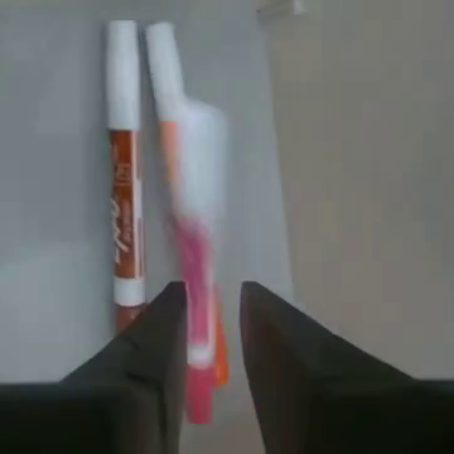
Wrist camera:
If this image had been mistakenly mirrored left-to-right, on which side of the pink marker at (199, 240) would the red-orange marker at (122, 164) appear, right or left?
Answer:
Right
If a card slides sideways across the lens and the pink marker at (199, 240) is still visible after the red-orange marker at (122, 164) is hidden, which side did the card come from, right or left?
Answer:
Left
